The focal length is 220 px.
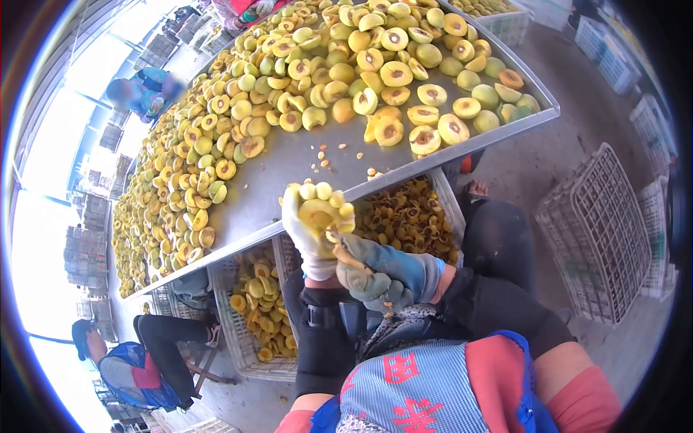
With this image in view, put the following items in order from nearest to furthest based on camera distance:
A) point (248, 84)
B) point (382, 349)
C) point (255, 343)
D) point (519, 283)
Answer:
1. point (519, 283)
2. point (382, 349)
3. point (248, 84)
4. point (255, 343)

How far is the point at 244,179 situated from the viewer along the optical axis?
0.557m

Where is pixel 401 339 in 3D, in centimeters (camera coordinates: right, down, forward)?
(8.8, 19.8, 30.2)

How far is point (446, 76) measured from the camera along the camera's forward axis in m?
0.413

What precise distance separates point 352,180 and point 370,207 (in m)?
0.244

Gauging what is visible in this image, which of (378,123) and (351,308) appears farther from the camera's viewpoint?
(378,123)

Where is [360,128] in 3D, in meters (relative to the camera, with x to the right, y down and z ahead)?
(0.031, -0.181, 0.454)

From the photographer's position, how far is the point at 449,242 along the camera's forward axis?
0.586 metres

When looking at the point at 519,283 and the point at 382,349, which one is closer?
the point at 519,283

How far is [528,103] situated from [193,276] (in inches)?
44.97

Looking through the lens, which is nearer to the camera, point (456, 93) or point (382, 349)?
point (382, 349)

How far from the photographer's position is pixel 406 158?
1.325ft

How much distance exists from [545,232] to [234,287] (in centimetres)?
117.4

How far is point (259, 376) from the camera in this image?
1.810 ft

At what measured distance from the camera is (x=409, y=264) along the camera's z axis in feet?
0.848

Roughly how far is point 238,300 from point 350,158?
635 millimetres

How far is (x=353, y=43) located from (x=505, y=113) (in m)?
0.375

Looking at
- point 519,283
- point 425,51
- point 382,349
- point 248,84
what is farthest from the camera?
point 248,84

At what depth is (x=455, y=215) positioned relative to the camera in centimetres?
47.6

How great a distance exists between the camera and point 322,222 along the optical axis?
1.082 ft

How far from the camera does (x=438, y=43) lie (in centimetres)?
42.2

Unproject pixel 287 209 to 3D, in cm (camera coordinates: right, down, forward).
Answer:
(-8.2, -0.5, 30.8)

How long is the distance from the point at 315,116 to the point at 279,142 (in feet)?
0.411
